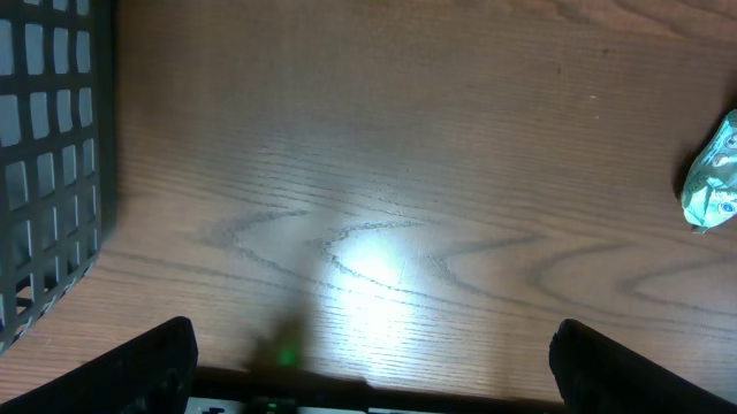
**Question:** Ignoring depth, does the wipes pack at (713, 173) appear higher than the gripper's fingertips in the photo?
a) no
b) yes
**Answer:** b

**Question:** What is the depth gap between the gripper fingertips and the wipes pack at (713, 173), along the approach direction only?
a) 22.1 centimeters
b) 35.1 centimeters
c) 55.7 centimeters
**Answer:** a

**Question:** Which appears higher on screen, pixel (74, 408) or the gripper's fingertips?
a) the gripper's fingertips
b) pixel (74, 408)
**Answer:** a

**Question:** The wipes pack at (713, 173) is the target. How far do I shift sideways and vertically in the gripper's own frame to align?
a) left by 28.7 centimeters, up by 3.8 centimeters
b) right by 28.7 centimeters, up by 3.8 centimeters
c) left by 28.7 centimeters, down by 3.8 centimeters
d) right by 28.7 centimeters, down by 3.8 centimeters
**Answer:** d

